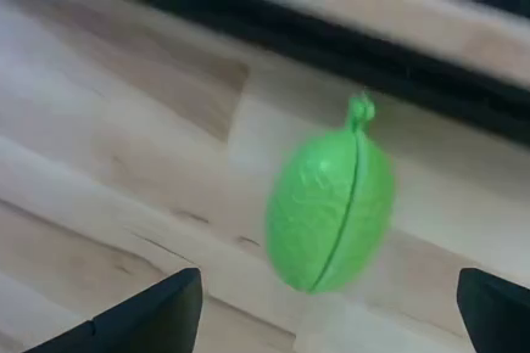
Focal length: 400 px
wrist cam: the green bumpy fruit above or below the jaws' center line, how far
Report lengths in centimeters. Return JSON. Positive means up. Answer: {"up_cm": 1.1}
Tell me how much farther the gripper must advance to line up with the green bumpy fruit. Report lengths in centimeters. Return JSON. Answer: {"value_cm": 4.3}
